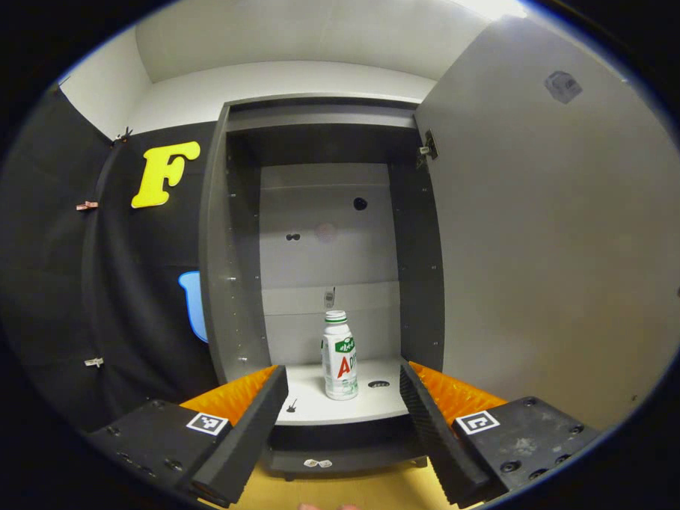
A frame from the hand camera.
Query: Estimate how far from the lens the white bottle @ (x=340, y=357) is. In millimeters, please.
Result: 388 millimeters
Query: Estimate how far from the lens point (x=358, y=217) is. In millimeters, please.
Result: 624 millimeters
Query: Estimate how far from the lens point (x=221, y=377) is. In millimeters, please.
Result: 279 millimeters
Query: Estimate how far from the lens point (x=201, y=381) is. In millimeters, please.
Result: 643 millimeters
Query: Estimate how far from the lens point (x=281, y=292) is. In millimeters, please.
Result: 576 millimeters
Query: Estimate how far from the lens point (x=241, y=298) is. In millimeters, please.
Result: 418 millimeters
